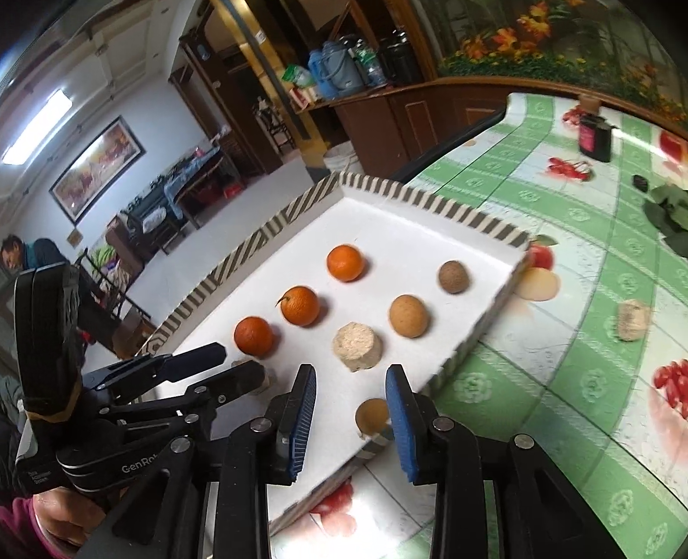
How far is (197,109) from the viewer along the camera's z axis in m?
3.373

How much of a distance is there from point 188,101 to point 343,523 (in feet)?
16.776

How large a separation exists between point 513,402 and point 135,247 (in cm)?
465.7

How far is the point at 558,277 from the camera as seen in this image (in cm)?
16.0

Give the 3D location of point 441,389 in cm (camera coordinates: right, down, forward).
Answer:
(5.9, 6.5, 14.7)

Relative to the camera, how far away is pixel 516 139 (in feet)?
1.055

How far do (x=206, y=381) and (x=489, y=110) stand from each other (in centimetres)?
135.7

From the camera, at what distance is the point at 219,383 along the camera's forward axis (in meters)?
0.135

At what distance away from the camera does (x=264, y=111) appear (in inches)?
140.60

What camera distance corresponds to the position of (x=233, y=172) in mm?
3353

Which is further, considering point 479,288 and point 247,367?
point 479,288

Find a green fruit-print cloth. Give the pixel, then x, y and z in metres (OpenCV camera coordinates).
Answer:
(564, 344), at (0.142, 0.038, 0.128)

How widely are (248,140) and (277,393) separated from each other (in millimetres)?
3712

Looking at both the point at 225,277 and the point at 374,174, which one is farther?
the point at 374,174

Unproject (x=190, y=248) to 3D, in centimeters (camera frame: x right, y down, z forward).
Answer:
(-182.7, -40.9, 286.7)

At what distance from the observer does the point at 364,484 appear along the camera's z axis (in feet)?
0.402

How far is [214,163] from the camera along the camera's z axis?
10.261 ft

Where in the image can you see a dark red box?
(594, 137)

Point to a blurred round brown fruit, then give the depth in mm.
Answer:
[372,417], 139 mm

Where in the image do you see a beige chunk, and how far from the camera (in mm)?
(357, 346), 166 mm

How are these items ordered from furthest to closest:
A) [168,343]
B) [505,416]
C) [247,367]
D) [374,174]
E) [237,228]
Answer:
1. [237,228]
2. [374,174]
3. [168,343]
4. [247,367]
5. [505,416]
